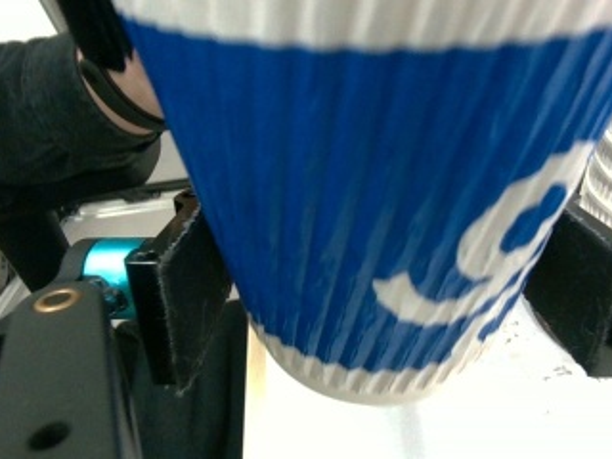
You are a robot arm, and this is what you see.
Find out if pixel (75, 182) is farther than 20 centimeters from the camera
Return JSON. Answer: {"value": true}
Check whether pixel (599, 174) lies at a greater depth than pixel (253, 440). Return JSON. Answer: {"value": false}
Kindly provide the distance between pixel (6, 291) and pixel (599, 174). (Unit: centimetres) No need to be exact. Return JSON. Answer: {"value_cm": 159}
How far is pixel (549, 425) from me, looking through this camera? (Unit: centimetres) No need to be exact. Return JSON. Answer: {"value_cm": 19}
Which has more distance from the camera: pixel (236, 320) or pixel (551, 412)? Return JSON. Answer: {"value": "pixel (236, 320)"}
